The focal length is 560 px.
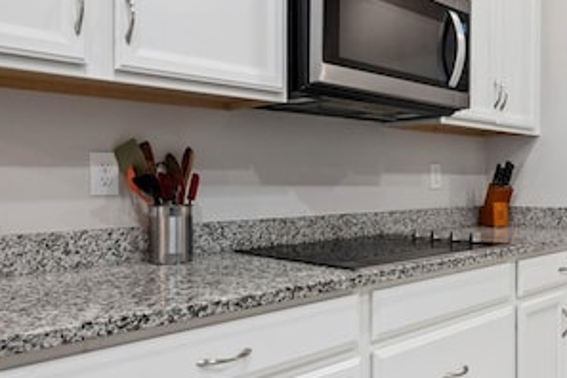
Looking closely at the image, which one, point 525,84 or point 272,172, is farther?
point 525,84

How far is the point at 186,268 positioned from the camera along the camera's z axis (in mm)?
1506

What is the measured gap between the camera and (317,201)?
2.07 meters

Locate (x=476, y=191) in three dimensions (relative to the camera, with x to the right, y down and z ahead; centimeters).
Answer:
(98, 1, 272)

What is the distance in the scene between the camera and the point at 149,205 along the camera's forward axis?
158 cm

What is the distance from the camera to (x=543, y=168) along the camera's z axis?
8.26 ft

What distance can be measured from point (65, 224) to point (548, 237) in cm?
167

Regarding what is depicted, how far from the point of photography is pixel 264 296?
3.82 ft

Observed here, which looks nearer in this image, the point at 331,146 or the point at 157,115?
the point at 157,115

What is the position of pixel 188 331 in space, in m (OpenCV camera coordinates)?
(-0.17, 0.27, 1.09)

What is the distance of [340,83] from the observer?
1.55 metres

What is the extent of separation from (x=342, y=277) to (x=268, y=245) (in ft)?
2.05

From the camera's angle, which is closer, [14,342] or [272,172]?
[14,342]

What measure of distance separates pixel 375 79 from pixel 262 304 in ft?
2.57

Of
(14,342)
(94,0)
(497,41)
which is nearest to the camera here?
(14,342)

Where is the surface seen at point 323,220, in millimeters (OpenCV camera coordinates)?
(157, 116, 2071)

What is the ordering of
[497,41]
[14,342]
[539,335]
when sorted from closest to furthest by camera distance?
[14,342], [539,335], [497,41]

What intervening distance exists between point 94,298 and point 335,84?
81cm

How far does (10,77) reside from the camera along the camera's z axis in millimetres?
1397

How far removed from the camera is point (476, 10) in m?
2.22

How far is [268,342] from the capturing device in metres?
1.19

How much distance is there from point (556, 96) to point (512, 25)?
40 cm

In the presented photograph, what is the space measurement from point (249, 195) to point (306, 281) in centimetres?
69
